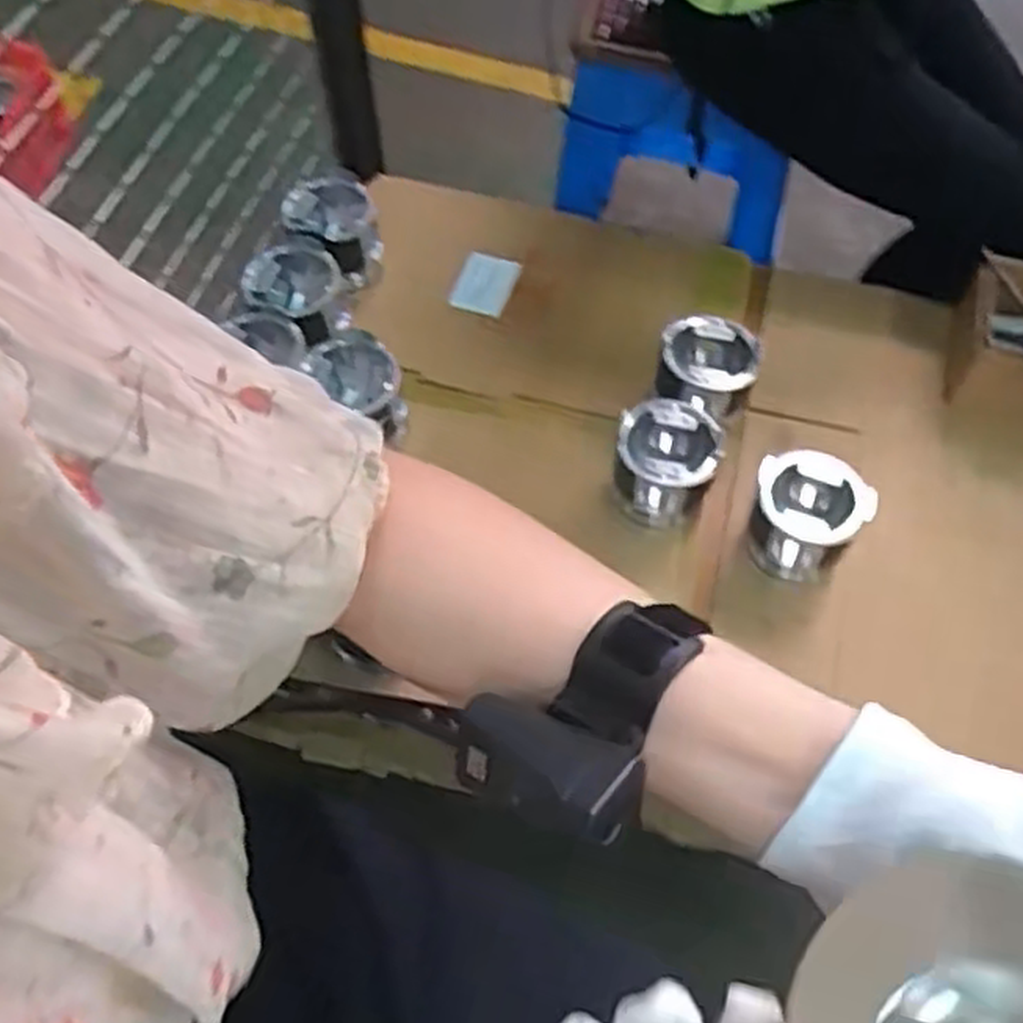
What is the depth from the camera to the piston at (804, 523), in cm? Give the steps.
Edge pixels: (807, 449), (807, 580)
Real size across the line of sight ≈ 12.5 cm
Size in the image = 580 - 449 = 131 px
Focal length ≈ 930 px
Depth = focal length * real size / size in the image = 930 * 12.5 / 131 = 88.7 cm
